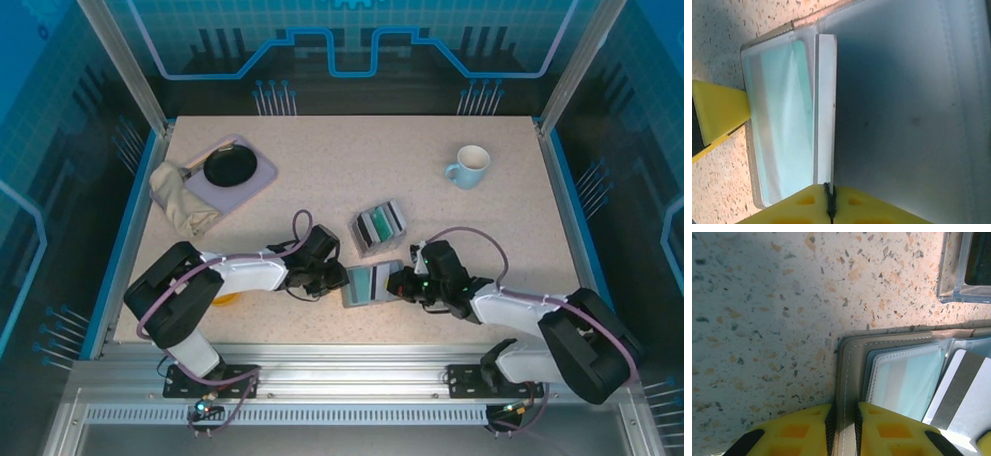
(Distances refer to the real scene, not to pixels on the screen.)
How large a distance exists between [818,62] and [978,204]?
0.065 meters

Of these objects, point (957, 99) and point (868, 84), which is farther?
point (868, 84)

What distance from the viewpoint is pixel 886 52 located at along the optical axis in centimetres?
10.3

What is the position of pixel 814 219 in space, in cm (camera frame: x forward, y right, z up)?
(7.2, -0.7, -2.6)

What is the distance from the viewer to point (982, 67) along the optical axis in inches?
3.27

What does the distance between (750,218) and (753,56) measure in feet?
0.379

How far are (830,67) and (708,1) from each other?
0.579 feet

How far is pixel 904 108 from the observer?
102mm

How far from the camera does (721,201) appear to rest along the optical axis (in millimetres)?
246

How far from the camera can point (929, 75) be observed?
0.306ft

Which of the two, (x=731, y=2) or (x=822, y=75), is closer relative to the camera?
(x=822, y=75)

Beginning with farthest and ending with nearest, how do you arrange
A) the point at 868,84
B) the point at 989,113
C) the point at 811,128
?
the point at 811,128 > the point at 868,84 > the point at 989,113

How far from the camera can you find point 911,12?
95 millimetres

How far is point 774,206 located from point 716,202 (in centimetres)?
20.7

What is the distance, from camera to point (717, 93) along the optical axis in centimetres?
15.4

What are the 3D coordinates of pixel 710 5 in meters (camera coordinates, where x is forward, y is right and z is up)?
(0.216, -0.102, 0.083)

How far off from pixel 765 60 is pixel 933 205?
10.9 centimetres

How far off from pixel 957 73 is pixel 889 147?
37 mm

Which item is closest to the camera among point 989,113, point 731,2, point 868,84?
point 989,113

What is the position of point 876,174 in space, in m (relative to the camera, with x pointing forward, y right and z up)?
(0.115, 0.013, -0.024)

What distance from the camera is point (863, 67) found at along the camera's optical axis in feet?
0.366

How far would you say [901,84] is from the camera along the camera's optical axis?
10.1 cm

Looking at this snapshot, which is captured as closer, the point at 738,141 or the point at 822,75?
the point at 822,75
